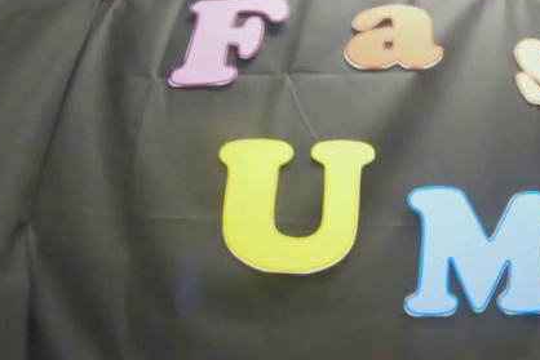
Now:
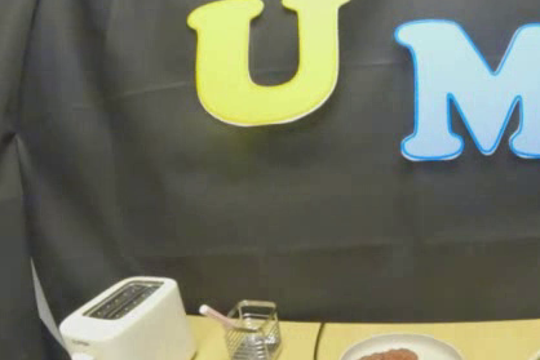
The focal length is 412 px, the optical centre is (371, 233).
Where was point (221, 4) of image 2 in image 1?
[253, 143]
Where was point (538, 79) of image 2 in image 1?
[526, 244]
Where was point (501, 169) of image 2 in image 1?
[489, 324]
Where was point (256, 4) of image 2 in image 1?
[286, 150]
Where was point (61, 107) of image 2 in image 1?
[81, 210]
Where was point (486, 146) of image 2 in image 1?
[477, 305]
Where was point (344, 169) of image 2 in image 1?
[352, 317]
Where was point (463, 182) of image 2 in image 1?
[455, 335]
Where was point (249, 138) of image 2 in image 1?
[267, 280]
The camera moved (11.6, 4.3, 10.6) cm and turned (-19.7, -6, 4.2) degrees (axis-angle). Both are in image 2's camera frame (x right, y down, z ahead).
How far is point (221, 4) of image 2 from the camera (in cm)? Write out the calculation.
Same point in image 1: (253, 143)
Lens distortion: too large to triangulate
Depth by eye ≈ 73.6 cm
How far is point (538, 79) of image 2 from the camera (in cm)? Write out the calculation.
Same point in image 1: (526, 244)
Lens distortion: too large to triangulate
Depth by eye ≈ 77.4 cm
